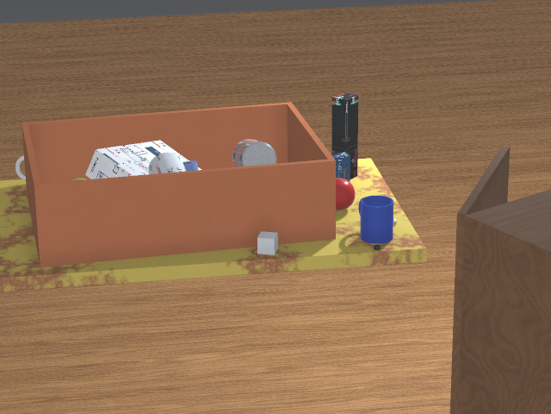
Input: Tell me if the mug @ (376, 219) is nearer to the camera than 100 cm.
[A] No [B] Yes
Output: A
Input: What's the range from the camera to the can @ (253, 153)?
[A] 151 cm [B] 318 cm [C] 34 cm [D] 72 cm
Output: B
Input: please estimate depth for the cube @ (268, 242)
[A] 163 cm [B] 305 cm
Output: B
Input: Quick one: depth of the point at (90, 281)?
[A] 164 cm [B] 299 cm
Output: B
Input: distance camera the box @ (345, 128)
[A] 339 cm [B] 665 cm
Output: A
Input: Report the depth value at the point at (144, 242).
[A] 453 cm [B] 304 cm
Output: B
